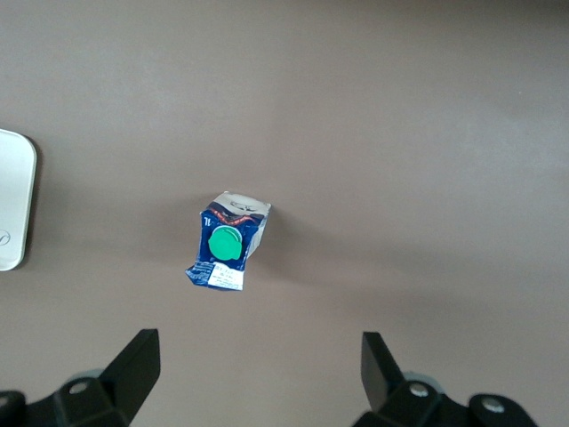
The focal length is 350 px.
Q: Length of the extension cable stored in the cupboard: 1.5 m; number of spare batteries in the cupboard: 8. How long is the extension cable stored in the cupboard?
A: The extension cable is 1.5 m long.
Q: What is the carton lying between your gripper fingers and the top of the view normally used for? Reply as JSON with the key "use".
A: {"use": "holding a drink or other liquid"}
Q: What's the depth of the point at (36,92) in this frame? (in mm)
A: 511mm
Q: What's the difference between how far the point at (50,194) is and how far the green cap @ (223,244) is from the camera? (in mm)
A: 190mm
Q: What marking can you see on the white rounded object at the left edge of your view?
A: It has a small circular grey logo near its lower end.
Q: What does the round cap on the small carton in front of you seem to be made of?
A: It seems to be made of plastic.
